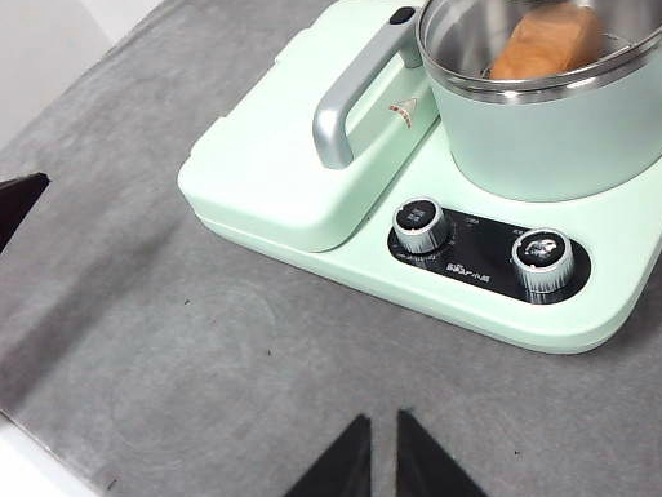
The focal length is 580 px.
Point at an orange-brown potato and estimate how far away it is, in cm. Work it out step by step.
Pixel: (550, 40)
Endpoints: (499, 53), (600, 28)
Size in the image = sqrt((600 - 499)**2 + (53 - 28)**2) = 104 px
True size ~ 6.5 cm
Distance = focal length * true size / size in the image = 580 * 6.5 / 104 = 36.2 cm
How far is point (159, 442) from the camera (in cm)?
42.7
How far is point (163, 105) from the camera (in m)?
0.71
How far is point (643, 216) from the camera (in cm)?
34.7
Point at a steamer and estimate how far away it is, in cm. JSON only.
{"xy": [564, 129], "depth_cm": 32.7}
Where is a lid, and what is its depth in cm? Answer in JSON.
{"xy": [467, 30], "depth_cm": 38.0}
